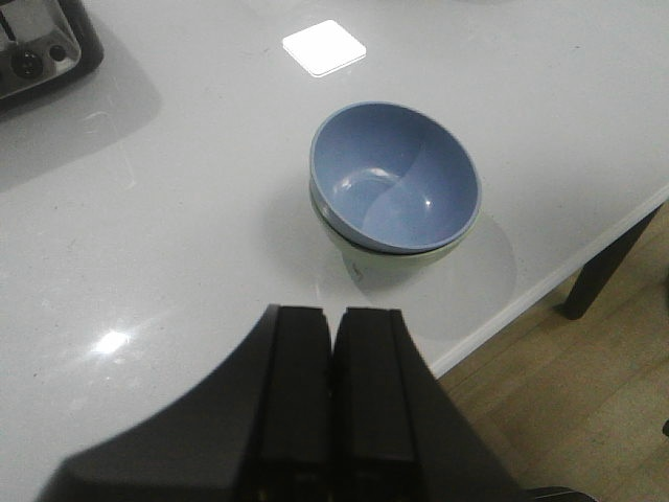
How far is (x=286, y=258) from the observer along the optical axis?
42.5cm

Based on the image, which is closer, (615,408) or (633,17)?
(633,17)

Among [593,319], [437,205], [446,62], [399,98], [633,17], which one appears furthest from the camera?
[593,319]

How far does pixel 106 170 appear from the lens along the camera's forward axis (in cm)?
48.2

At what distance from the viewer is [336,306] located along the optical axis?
39.9 cm

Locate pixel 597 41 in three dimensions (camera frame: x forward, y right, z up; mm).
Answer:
(603, 306, 217)

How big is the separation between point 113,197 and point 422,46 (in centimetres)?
37.8

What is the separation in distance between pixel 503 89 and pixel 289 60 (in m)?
0.238

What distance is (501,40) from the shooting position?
1.983 ft

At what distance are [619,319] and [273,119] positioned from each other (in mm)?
1099

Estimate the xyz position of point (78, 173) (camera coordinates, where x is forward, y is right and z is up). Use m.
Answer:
(0.480, -0.238, 0.051)

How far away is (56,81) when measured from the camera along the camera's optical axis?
1.721ft

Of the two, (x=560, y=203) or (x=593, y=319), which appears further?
(x=593, y=319)

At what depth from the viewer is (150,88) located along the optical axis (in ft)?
1.816

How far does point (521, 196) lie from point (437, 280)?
124 mm

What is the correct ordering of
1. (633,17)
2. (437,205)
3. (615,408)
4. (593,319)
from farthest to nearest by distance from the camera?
(593,319) → (615,408) → (633,17) → (437,205)

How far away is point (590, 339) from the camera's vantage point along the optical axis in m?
1.223

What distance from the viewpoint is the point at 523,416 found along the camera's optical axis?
1.118 meters

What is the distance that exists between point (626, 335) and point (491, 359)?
33.6 centimetres

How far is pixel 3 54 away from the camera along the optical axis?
485 mm

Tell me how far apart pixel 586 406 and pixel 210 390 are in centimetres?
124.9

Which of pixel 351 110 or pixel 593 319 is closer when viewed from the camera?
pixel 351 110

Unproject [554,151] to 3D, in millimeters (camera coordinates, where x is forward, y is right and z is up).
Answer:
(500, 213, 74)
